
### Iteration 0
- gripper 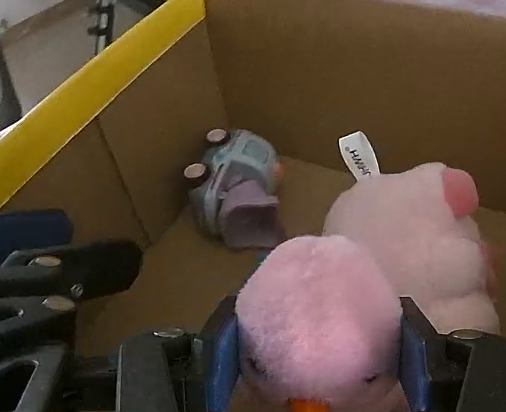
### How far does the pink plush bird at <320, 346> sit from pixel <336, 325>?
0.2 inches


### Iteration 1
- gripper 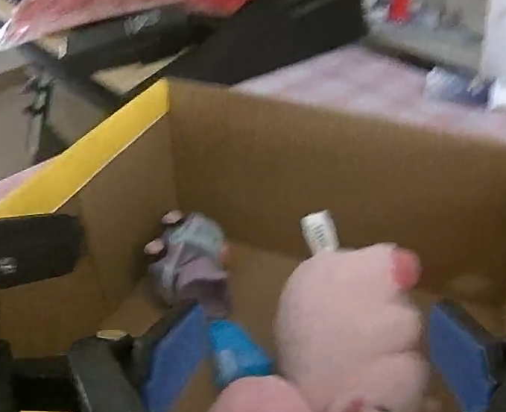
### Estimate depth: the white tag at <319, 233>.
10.8 inches

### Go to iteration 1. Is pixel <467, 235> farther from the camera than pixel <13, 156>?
No


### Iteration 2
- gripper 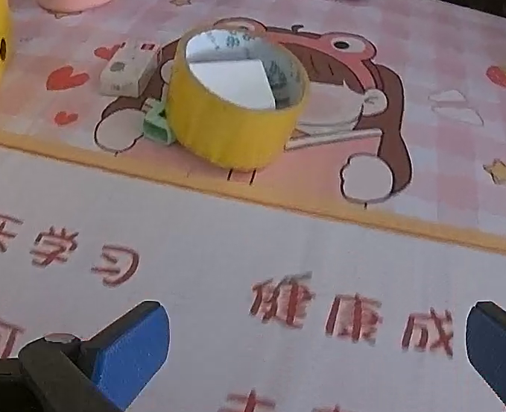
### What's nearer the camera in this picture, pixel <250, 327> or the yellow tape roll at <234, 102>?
Pixel <250, 327>

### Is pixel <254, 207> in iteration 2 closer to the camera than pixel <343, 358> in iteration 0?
No

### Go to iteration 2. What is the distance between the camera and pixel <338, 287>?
10.8 inches

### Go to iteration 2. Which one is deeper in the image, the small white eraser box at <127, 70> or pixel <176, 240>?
The small white eraser box at <127, 70>

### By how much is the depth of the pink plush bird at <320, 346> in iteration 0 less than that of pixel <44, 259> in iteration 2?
6.4 inches

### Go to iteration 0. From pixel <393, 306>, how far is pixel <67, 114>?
6.8 inches

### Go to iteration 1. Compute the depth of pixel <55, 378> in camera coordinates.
3.4 inches

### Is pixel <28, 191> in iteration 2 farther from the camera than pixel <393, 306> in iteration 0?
Yes

